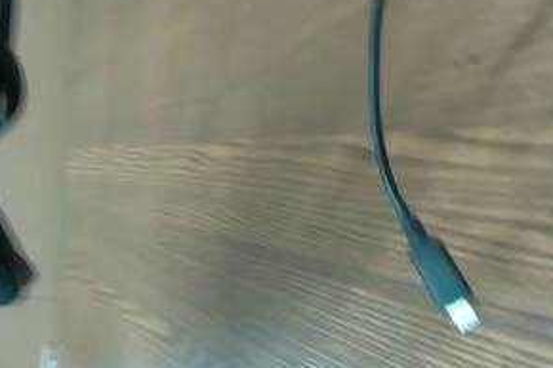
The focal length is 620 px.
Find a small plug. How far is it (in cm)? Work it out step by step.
Pixel: (437, 269)
Edge pixels: (410, 219), (472, 331)
Span in pixels = √((472 − 410)² + (331 − 219)²) = 128 px
Physical span ≈ 5.7 cm
Distance = focal length × physical span ÷ span in pixels = 620 × 5.7 ÷ 128 = 27.6 cm
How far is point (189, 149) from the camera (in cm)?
53.9
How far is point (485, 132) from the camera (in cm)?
26.4
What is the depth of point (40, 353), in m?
0.943
